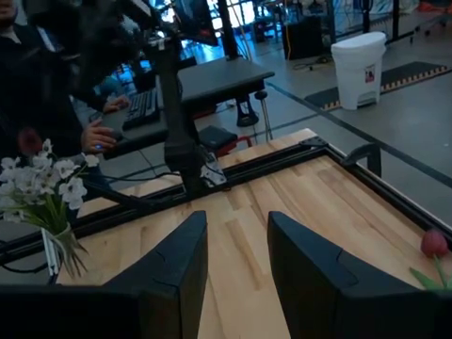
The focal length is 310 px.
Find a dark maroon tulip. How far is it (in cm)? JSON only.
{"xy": [435, 248], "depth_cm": 47.7}
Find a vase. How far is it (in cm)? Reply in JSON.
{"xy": [83, 271], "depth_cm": 68.4}
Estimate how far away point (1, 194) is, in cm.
47.4
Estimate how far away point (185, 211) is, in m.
0.78
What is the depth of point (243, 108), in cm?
338.5
